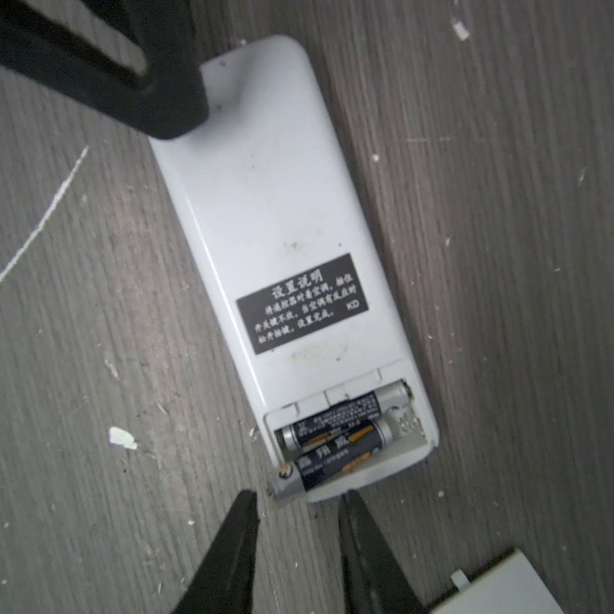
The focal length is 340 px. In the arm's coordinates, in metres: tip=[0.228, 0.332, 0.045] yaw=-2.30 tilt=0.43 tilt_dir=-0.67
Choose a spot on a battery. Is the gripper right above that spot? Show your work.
Battery: at (320, 427)
Going straight down, the gripper lands at: (299, 483)
Offset right in the picture: about 0.007 m
Offset up in the picture: about 0.016 m
Picture right, in the arm's axes = (cos(yaw), sin(yaw)) = (cos(-2.30), sin(-2.30)) = (-0.666, -0.746)
Picture up, in the arm's axes = (-sin(yaw), cos(yaw)) = (0.746, -0.666)
Move = offset right * picture right + offset up * picture up = 0.007 * (-0.666, -0.746) + 0.016 * (0.746, -0.666) = (0.007, -0.016) m
Target = tip + move = (0.228, 0.332) + (0.007, -0.016) = (0.235, 0.316) m
Length of the move = sqrt(0.007^2 + (-0.016)^2) = 0.017 m
Lined up (within 0.02 m)? 0.017 < 0.02, so yes
